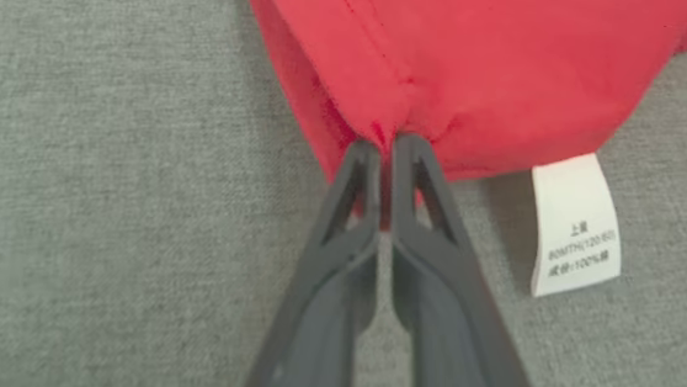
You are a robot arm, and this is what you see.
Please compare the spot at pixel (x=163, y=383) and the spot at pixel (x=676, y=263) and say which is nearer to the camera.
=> spot at pixel (x=163, y=383)
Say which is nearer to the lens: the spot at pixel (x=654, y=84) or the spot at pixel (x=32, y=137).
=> spot at pixel (x=32, y=137)
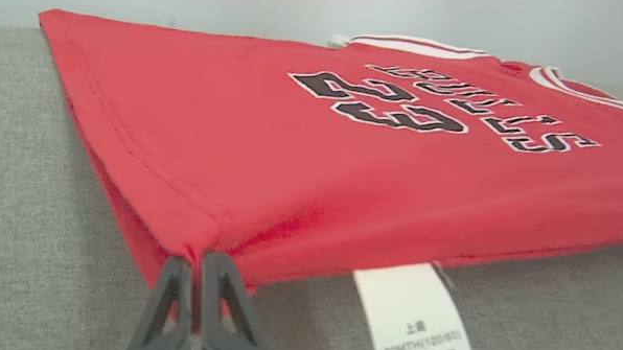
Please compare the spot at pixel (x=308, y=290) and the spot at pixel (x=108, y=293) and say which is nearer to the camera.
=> spot at pixel (x=108, y=293)
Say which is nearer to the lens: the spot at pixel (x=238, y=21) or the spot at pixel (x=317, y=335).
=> spot at pixel (x=317, y=335)
